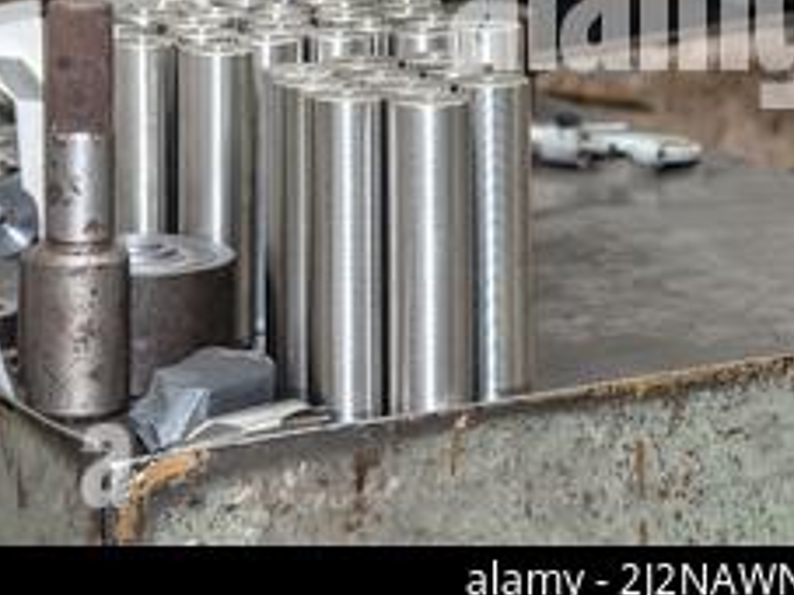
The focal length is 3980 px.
From the image, the width of the steel cylinder with hole @ (348, 253) is estimated at 0.1ft.
Measured along its longest side, the steel cylinder with hole @ (348, 253) is about 0.5ft.
Looking through the camera, the steel cylinder with hole @ (348, 253) is about 6.0ft away.
